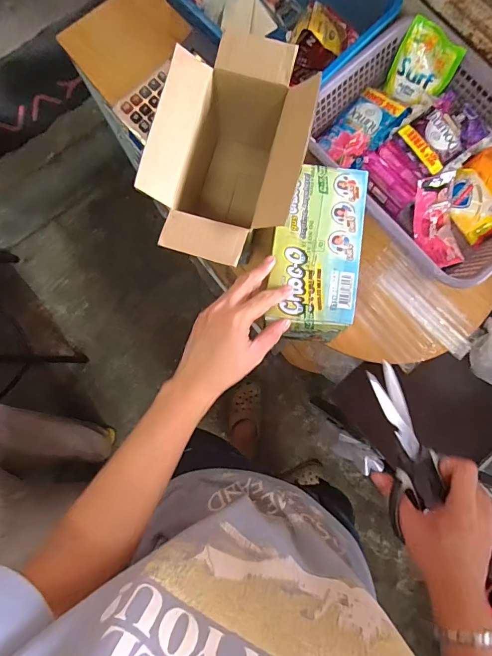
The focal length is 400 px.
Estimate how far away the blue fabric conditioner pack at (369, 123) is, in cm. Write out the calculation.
Edges: (331, 159), (391, 98)
Real size ≈ 13.0 cm
Size in the image = √((391 - 331)² + (159 - 98)²) = 86 px
Depth = focal length × real size / size in the image = 400 × 13.0 / 86 = 60.5 cm
